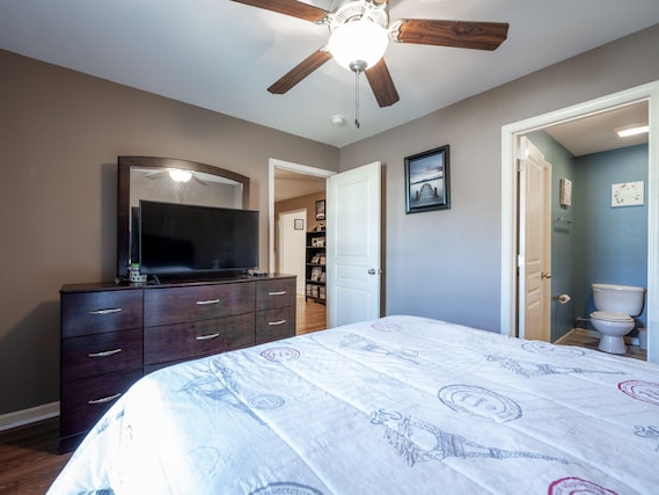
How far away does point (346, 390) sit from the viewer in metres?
0.86

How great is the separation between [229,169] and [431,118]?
2.01 metres

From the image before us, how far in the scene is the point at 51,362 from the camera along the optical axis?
6.67 feet

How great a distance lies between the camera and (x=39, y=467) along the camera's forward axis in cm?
156

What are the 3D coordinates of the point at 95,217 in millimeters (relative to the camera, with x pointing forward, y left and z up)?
(2197, 1759, 226)

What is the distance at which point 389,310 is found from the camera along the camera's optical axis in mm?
3226

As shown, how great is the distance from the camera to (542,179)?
2.85m

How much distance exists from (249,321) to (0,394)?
1.60 meters

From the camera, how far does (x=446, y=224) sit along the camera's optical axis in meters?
2.73

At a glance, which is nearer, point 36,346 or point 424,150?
point 36,346

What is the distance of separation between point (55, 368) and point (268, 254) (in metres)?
1.82

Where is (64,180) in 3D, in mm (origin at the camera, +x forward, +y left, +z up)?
(2088, 1897, 480)

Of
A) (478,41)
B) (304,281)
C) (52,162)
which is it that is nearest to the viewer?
(478,41)

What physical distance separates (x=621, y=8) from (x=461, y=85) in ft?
2.99

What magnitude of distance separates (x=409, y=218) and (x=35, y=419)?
3343 millimetres

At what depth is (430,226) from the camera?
113 inches

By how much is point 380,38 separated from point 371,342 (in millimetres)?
1318

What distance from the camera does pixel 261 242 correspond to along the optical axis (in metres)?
3.05

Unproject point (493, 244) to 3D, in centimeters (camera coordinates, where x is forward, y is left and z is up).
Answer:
(241, -134, 3)

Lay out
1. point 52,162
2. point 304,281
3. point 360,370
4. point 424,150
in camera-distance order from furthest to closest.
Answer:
point 304,281, point 424,150, point 52,162, point 360,370

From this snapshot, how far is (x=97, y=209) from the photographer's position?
221 cm

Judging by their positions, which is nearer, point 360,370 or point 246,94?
point 360,370

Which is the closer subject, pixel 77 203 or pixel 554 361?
pixel 554 361
